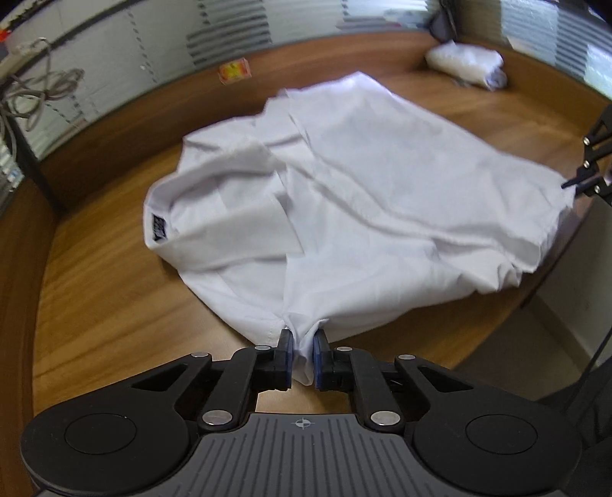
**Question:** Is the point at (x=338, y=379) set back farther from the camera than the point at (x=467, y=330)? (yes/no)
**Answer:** No

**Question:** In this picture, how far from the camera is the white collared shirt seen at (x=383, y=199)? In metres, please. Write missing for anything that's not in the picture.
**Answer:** 0.256 metres

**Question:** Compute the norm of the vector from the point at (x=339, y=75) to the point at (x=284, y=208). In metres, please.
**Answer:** 0.470 metres

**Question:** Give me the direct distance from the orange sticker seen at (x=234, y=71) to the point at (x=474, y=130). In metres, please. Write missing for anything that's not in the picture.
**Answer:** 0.439 metres

